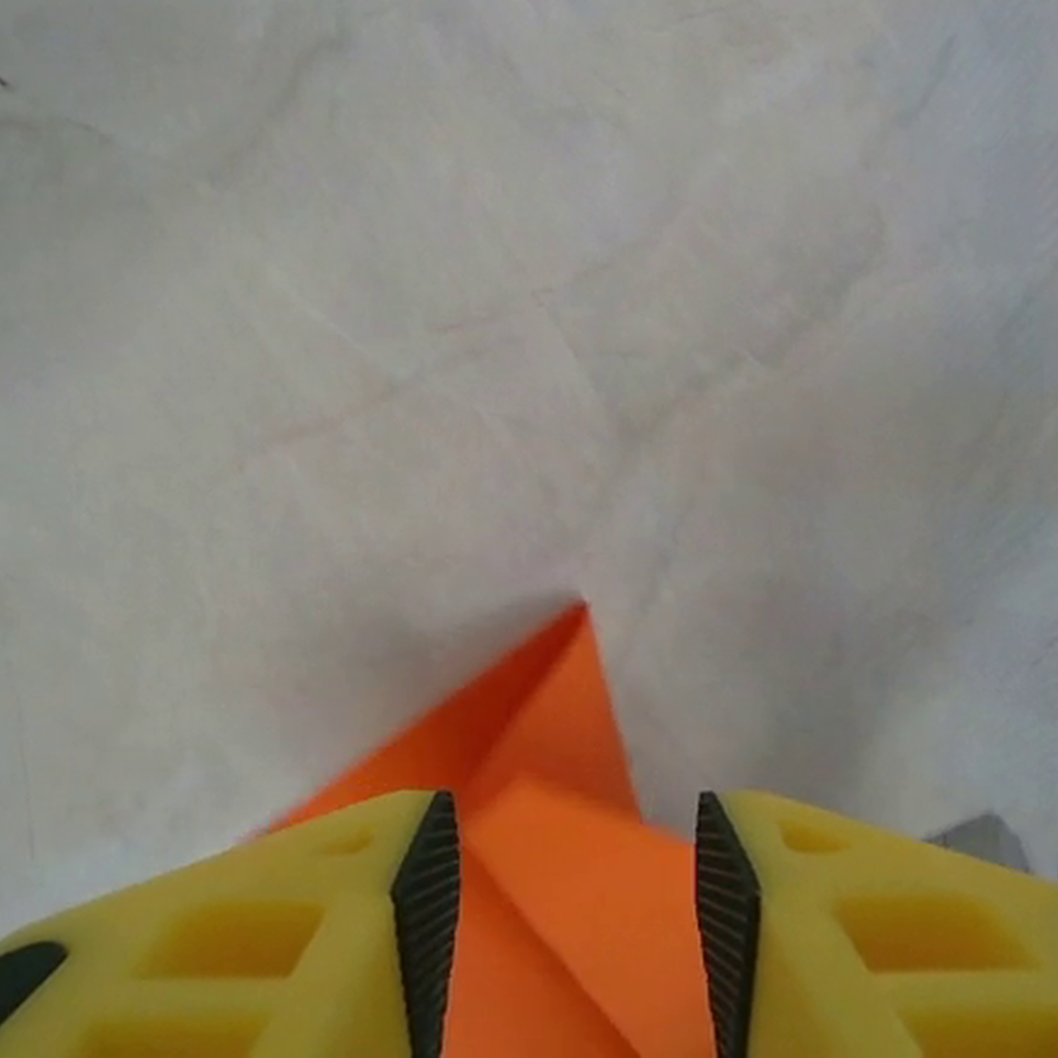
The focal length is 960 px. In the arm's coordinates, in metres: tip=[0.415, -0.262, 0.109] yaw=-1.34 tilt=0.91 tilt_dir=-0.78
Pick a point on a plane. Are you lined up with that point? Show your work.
Plane: at (546, 743)
Where the gripper would land if lowered vertically: (163, 691)
Gap right in the image ≈ 0.085 m
Gap up in the image ≈ -0.027 m
Image right, in the arm's axes = (cos(yaw), sin(yaw)) = (cos(-1.34), sin(-1.34)) = (0.229, -0.973)
Image up, in the arm's axes = (-sin(yaw), cos(yaw)) = (0.973, 0.229)
Move = gap right × image right + gap up × image up = 0.085 × (0.229, -0.973) + (-0.027) × (0.973, 0.229) = (-0.007, -0.089) m
Goal = tip + move = (0.415, -0.262) + (-0.007, -0.089) = (0.408, -0.351) m
Distance to move = √((-0.007)² + (-0.089)²) = 0.089 m
Lined up (within 0.02 m)? 0.089 ≥ 0.02, so no
